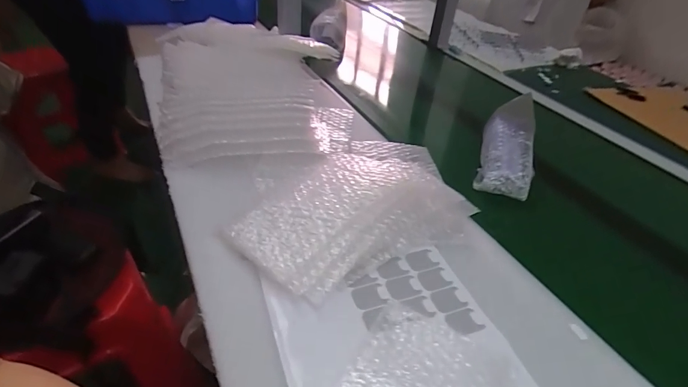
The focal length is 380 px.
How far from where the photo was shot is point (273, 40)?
0.687m

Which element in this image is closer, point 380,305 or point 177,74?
point 380,305

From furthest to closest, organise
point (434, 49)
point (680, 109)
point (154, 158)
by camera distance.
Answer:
point (154, 158)
point (434, 49)
point (680, 109)

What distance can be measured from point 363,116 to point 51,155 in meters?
1.455

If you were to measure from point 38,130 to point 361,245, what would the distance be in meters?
1.662

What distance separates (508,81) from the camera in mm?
906

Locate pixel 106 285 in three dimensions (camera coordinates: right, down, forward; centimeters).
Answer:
(-35.8, 13.8, 56.9)

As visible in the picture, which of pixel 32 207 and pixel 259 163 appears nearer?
pixel 259 163

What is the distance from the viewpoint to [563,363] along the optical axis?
348mm

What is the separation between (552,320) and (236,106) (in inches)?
18.12

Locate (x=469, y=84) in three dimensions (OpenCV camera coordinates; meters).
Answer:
(0.323, -0.281, 0.973)

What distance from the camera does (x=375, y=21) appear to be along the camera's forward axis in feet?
4.502

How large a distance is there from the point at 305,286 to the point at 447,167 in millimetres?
784

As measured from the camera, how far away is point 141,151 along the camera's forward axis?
1.732 meters

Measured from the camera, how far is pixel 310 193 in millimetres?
425

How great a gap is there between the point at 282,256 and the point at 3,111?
4.236 ft

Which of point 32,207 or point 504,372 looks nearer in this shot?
point 504,372

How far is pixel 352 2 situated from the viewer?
1.408 metres

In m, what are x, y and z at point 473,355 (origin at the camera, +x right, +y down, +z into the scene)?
(0.109, 0.137, 0.319)

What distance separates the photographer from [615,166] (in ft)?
2.422

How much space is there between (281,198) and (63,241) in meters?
0.408

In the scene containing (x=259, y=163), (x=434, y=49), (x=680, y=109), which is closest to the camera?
(x=259, y=163)

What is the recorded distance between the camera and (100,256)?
59.5cm
